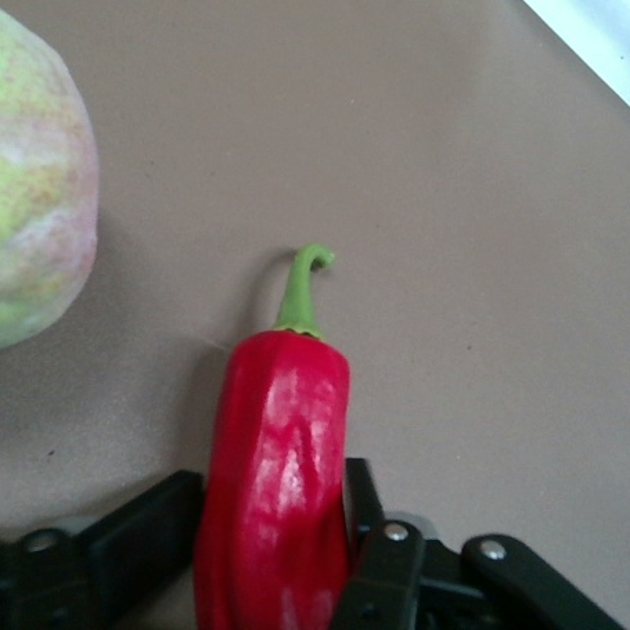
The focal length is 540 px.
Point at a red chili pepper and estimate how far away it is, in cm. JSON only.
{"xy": [273, 540], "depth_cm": 12.5}
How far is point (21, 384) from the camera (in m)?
0.136
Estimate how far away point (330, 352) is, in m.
0.151
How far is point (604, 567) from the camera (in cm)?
22.8
